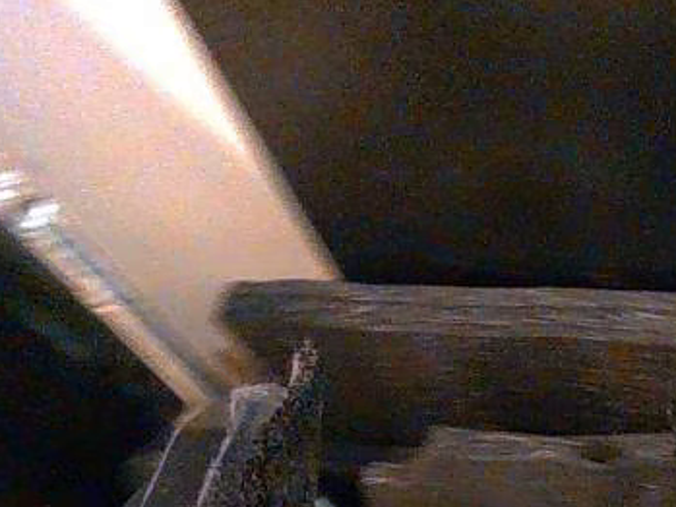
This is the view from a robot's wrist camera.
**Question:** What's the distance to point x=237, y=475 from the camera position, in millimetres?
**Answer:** 75

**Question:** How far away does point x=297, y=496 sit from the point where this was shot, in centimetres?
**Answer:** 9.5

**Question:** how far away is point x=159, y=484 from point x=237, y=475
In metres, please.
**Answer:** 0.008

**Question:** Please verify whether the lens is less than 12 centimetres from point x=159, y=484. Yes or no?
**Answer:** Yes

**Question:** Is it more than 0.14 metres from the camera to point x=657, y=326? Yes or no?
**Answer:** Yes

